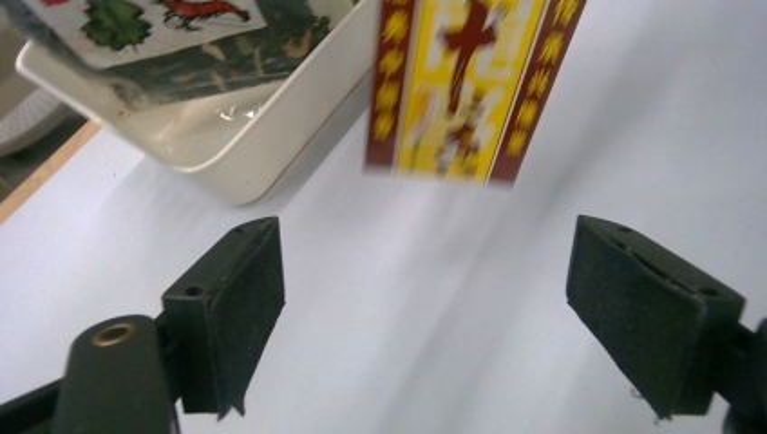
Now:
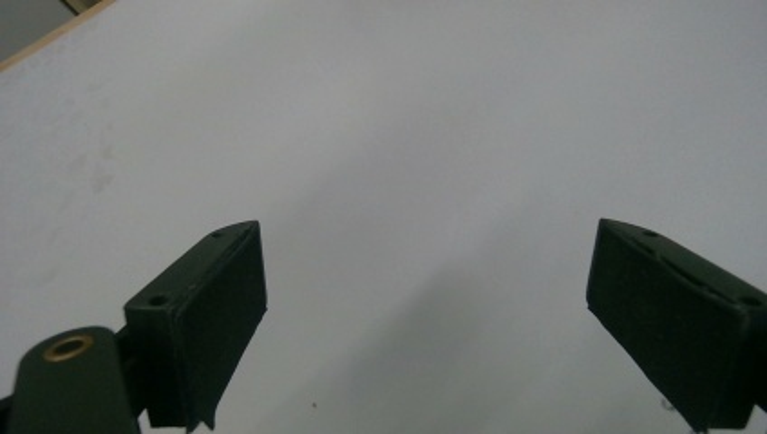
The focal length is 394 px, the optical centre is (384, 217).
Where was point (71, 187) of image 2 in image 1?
out of view
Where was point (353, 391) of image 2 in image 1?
out of view
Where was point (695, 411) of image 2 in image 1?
on the gripper
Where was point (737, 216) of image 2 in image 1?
out of view
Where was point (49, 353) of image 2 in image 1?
on the gripper
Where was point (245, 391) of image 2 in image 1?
out of view
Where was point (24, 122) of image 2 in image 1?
out of view
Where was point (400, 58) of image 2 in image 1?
hidden
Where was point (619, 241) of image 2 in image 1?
on the gripper
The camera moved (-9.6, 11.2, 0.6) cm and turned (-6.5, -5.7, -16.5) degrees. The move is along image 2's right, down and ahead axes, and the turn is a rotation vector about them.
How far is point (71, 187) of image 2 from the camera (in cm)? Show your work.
Match in image 1: out of view, so can't triangulate
Estimated depth ≈ 22.9 cm
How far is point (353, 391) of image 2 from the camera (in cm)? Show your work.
Match in image 1: out of view, so can't triangulate
Estimated depth ≈ 14.3 cm
